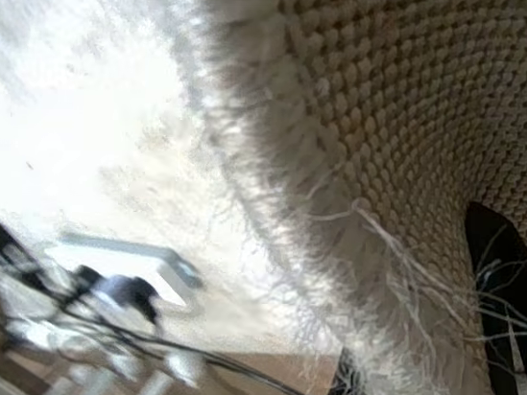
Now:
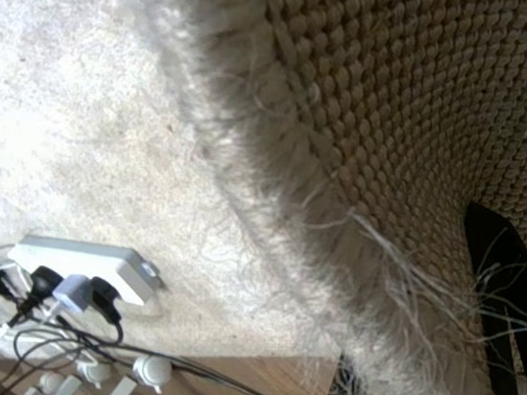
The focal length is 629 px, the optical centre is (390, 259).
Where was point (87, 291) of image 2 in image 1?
[128, 291]
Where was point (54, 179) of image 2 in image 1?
[97, 182]
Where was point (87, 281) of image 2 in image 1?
[128, 281]
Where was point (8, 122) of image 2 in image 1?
[52, 126]
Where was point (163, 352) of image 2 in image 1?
[197, 347]
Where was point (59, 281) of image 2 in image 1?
[97, 279]
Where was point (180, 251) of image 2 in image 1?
[218, 252]
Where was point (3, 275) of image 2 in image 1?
[39, 271]
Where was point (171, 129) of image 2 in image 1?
hidden
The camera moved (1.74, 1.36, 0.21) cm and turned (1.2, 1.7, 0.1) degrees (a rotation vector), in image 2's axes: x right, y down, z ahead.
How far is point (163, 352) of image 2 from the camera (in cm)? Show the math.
In image 1: (197, 347)
Lens distortion: small
Without the rotation = (197, 347) rotated by (-1.2, -1.7, -0.1) degrees = (176, 362)
Shift in x = 176 - 163 = 13 px
Pixels from centre = 176 - 390 = -214 px
Depth = (focal length * move right - pixels from centre * move ahead) / shift = (629 * 1.74 - (-214) * 0.21) / 13 = (1094.46 - (-44.94)) / 13 = 1139.4 / 13 = 87.6 cm
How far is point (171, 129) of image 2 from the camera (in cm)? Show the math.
In image 1: hidden, so can't triangulate
Estimated depth: about 44.5 cm
